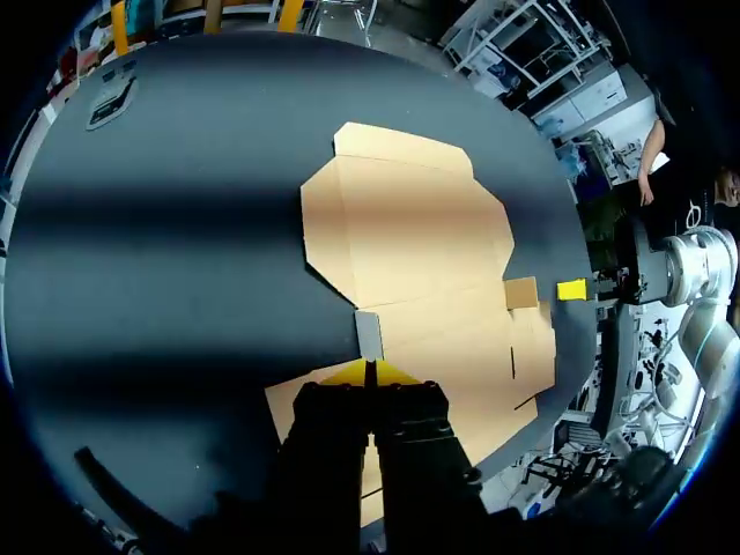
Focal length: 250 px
1. Find the depth of the surface at (544, 444). Use a full sentence.
The camera is separated from the surface at (544, 444) by 1.071 metres.
2. The surface at (545, 289) vs the surface at (451, 252), which is nearer the lens? Use a full sentence.
Comparing the surface at (545, 289) and the surface at (451, 252), the smaller distance from the camera belongs to the surface at (451, 252).
3. Could you estimate how far the surface at (365, 220) is from the camera? Use a full sentence.
The camera is separated from the surface at (365, 220) by 0.204 metres.
4. Depth reading at the surface at (460, 175)? Use a full sentence.
The surface at (460, 175) has a depth from the camera of 0.273 metres.
5. Is the gap between the camera and the surface at (503, 167) smaller than 0.14 metres? (yes/no)
No.
6. Is the surface at (489, 249) nearer than 0.6 metres to the camera or not? (yes/no)
Yes.
7. How far off is the surface at (545, 289) from the surface at (503, 167)? Use a full sentence.
From the surface at (503, 167) to the surface at (545, 289) it is 0.211 metres.
